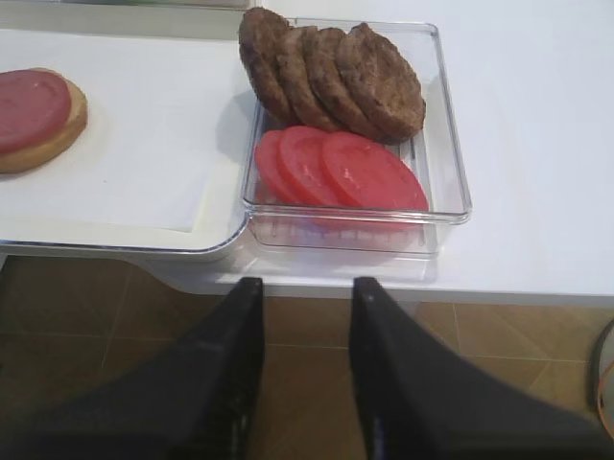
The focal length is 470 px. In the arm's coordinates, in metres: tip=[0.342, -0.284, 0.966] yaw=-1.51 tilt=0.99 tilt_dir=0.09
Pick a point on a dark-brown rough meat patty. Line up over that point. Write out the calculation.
Dark-brown rough meat patty: at (382, 83)
Where the gripper would land: (316, 430)
Gap right in the picture ~ 0.050 m
Gap up in the picture ~ 0.227 m
Picture right, in the arm's axes = (cos(yaw), sin(yaw)) = (cos(-1.51), sin(-1.51)) = (0.061, -0.998)
Picture up, in the arm's axes = (-sin(yaw), cos(yaw)) = (0.998, 0.061)
Move = gap right * picture right + gap up * picture up = 0.050 * (0.061, -0.998) + 0.227 * (0.998, 0.061) = (0.230, -0.036) m
New position = tip + move = (0.342, -0.284) + (0.230, -0.036) = (0.572, -0.320) m
Length of the move = sqrt(0.230**2 + (-0.036)**2) = 0.233 m
Already lined up (within 0.02 m)? 0.233 >= 0.02, so no
